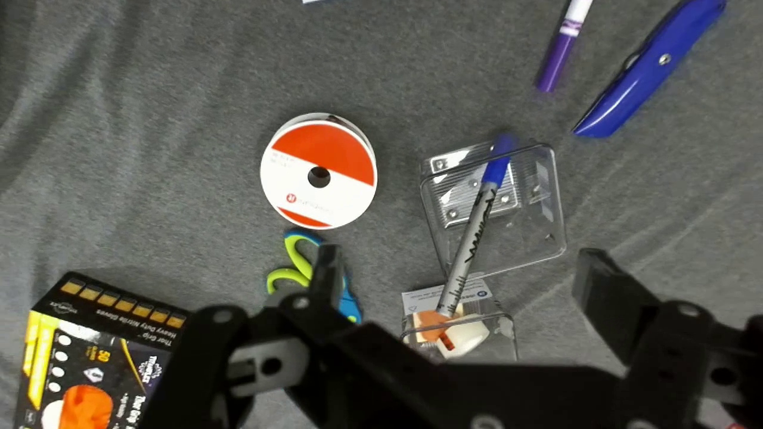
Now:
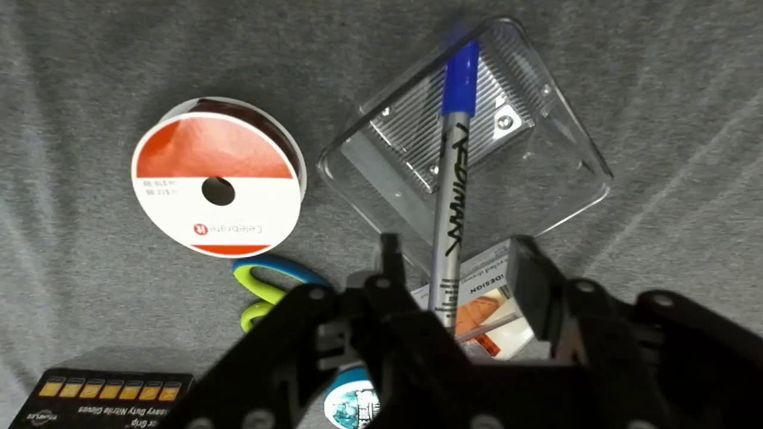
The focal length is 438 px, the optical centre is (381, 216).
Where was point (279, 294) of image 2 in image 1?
[307, 266]
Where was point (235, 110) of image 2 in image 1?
[354, 131]
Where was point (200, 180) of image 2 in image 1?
[312, 165]
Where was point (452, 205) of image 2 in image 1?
[474, 236]
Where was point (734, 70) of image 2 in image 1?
[632, 214]
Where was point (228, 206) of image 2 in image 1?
[319, 189]
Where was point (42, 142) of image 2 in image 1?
[204, 99]
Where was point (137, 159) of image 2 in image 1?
[279, 137]
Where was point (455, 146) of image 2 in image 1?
[487, 201]
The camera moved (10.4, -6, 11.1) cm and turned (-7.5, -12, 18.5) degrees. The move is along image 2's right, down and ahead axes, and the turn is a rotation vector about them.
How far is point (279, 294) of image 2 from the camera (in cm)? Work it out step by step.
Same point in image 1: (307, 266)
Lens distortion: small
With the camera's turn undone = (307, 266) rotated by (7.5, 12, -18.5) degrees = (408, 215)
Parallax in x = 408 - 279 = 129 px
Pixels from centre = 408 - 381 = 27 px
Depth = (focal length * move right - pixels from centre * move ahead) / parallax = (438 * 10.4 - 27 * 11.1) / 129 = (4555.2 - 299.7) / 129 = 4255.5 / 129 = 33.0 cm
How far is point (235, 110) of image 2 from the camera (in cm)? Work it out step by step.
Same point in image 1: (354, 131)
Lens distortion: small
With the camera's turn undone = (354, 131) rotated by (7.5, 12, -18.5) degrees = (409, 69)
Parallax in x = 409 - 235 = 174 px
Pixels from centre = 409 - 381 = 28 px
Depth = (focal length * move right - pixels from centre * move ahead) / parallax = (438 * 10.4 - 28 * 11.1) / 174 = (4555.2 - 310.8) / 174 = 4244.4 / 174 = 24.4 cm
